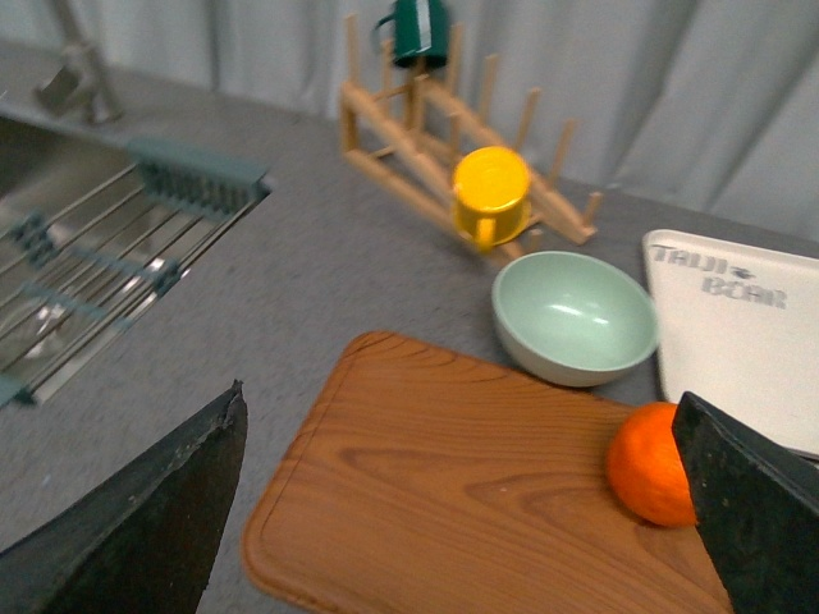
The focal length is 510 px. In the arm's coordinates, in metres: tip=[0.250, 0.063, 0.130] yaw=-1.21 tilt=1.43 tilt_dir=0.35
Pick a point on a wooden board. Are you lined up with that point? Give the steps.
Wooden board: pixel (439, 482)
Going straight down, the gripper lands: below the picture
Gap right in the picture ≈ 0.028 m
Gap up in the picture ≈ 0.138 m
Picture right, in the arm's axes = (cos(yaw), sin(yaw)) = (cos(-1.21), sin(-1.21)) = (0.353, -0.936)
Picture up, in the arm's axes = (-sin(yaw), cos(yaw)) = (0.936, 0.353)
Move = gap right × picture right + gap up × picture up = 0.028 × (0.353, -0.936) + 0.138 × (0.936, 0.353) = (0.139, 0.023) m
New position = tip + move = (0.250, 0.063) + (0.139, 0.023) = (0.389, 0.086) m
Length of the move = √(0.139² + 0.023²) = 0.141 m
Lined up (within 0.02 m)? 0.141 ≥ 0.02, so no
